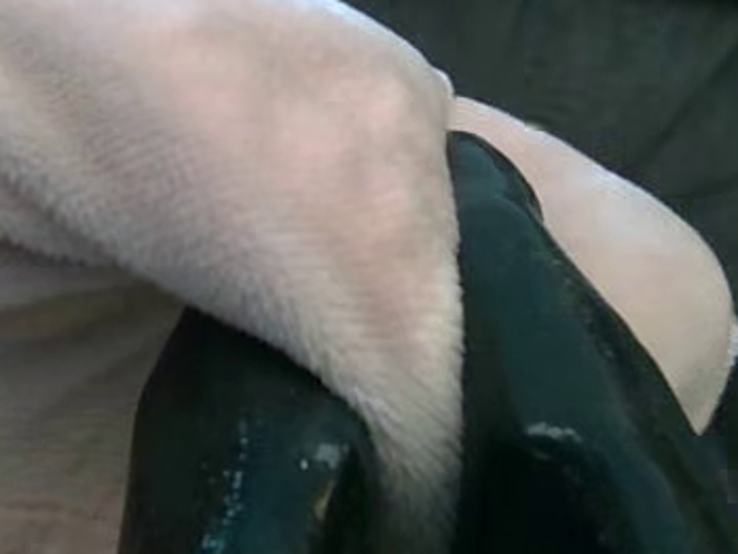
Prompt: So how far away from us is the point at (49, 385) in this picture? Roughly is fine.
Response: 8 centimeters

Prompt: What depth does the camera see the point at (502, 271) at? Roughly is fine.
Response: 6 centimeters

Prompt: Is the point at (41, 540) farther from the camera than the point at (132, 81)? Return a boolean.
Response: true

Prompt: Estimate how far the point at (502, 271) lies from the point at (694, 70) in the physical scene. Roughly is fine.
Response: 67 centimeters

